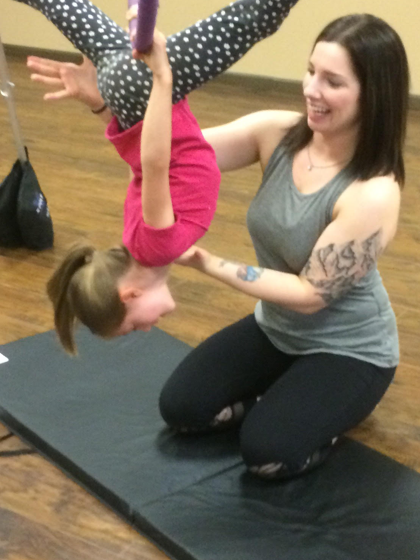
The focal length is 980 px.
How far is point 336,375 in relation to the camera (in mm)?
2142

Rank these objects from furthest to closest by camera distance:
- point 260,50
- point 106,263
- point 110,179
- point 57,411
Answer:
point 260,50 → point 110,179 → point 57,411 → point 106,263

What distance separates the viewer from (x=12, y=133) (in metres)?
4.38

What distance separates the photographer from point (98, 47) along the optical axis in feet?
6.84

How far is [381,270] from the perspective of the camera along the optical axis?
3263 millimetres

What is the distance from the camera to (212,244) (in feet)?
11.3

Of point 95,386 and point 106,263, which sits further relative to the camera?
point 95,386

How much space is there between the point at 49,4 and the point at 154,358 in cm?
95

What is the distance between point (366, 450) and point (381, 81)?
2.66 ft

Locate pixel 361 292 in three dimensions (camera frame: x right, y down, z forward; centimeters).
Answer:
(34, 3, 219)

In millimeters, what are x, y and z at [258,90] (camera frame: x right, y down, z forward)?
(279, -1102, 5768)

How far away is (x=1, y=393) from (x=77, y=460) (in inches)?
14.4

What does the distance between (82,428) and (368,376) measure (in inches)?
26.0

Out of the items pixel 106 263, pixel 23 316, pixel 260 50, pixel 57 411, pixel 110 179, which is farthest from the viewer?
pixel 260 50

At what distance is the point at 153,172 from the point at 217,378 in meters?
0.68

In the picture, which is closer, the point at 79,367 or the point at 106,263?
the point at 106,263

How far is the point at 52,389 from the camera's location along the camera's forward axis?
2.41m

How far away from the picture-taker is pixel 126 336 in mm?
2704

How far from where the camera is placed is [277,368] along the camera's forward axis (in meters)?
2.31

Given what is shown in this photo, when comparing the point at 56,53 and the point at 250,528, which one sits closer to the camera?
the point at 250,528

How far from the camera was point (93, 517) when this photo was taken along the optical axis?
2022 millimetres

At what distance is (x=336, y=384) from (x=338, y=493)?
24 centimetres

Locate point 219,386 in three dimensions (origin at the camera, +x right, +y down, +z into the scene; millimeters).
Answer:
(20, 240, 2211)
